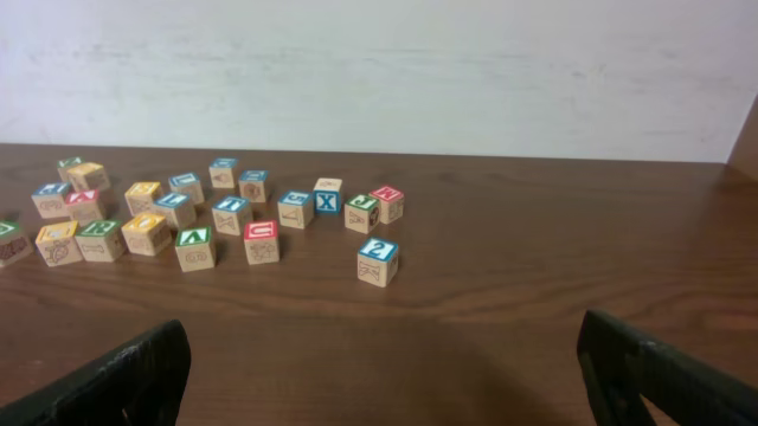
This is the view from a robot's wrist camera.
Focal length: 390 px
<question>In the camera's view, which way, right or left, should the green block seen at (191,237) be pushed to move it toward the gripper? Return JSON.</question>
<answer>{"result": "right"}</answer>
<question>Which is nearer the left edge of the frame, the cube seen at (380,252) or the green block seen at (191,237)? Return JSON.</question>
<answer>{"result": "the green block"}</answer>
